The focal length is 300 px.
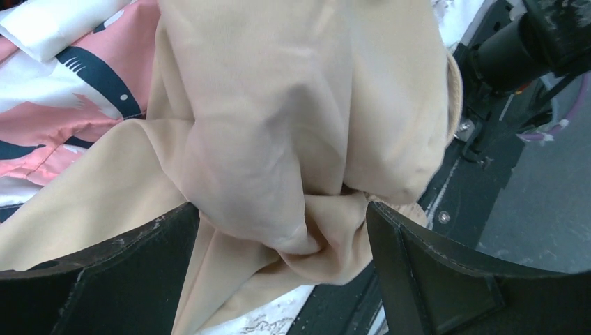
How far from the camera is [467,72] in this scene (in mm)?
331

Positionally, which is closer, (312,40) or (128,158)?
(312,40)

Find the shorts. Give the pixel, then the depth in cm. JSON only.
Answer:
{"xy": [279, 140], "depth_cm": 11.9}

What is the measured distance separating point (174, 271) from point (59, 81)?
5.40 inches

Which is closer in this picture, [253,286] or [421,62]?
[421,62]

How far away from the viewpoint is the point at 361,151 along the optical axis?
14.4cm

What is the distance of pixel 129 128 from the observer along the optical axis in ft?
0.598

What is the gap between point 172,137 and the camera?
7.23 inches

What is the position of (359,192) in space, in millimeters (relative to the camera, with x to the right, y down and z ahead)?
(34, 12, 166)

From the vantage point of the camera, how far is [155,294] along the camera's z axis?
0.101 m

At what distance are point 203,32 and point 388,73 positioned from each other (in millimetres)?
85

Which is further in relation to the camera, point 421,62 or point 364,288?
point 364,288

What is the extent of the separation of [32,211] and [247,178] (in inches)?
5.25

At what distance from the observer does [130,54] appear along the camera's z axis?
7.05 inches

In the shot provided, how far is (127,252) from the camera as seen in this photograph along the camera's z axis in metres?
0.085

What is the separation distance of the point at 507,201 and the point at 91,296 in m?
0.370

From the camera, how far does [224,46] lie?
0.106 m

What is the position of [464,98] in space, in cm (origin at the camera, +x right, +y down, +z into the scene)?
(17.9, -7.8, 32.3)
